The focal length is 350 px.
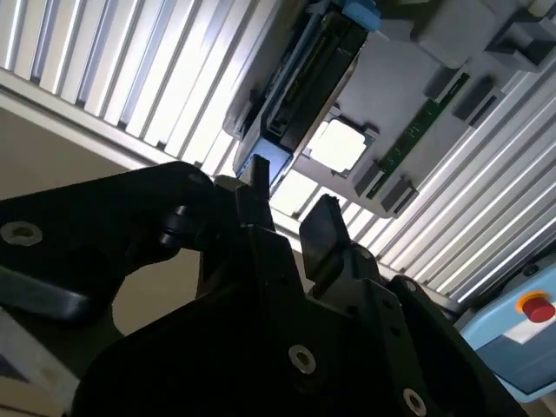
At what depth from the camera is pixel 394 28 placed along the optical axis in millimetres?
202

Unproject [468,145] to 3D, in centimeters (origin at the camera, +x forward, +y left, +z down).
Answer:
(33.8, -19.0, -6.1)

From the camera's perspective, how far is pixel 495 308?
0.403 metres

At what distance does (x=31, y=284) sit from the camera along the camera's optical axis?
62mm

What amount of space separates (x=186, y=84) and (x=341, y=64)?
0.641 ft

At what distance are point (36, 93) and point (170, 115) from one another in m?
0.124

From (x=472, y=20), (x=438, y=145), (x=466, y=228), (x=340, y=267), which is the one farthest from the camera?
(x=466, y=228)

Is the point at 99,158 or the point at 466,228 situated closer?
the point at 99,158

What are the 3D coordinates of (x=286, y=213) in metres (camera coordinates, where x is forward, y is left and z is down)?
(0.378, -0.011, 0.007)

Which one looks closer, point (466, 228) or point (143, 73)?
point (143, 73)

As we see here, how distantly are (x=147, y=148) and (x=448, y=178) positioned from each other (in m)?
0.309

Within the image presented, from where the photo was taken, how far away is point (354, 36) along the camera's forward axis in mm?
152

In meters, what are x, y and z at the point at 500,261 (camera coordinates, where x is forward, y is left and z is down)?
(0.416, -0.274, 0.066)

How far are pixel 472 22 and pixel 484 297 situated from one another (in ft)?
1.288

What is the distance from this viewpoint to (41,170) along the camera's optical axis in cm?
35.5

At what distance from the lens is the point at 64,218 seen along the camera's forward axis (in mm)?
77

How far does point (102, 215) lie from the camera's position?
83 millimetres

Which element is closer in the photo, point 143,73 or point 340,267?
point 340,267

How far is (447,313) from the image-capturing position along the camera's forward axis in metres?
0.456

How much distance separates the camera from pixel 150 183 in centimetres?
10.1

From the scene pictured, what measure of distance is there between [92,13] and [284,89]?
217 millimetres

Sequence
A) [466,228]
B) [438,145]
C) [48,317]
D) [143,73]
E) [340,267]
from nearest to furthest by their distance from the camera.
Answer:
[48,317]
[340,267]
[143,73]
[438,145]
[466,228]

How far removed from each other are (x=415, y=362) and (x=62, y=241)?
82mm
